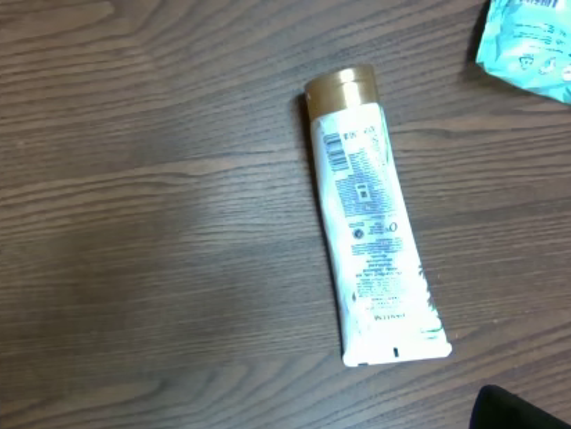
my fingertips and the teal packet: how far apart (m)? -> The gap is 0.371 m.
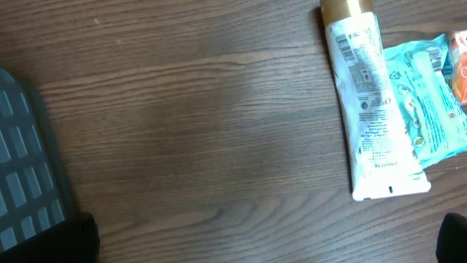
my fingertips and the pale green plastic packet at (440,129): how far apart (m)? -> The gap is 0.285 m.
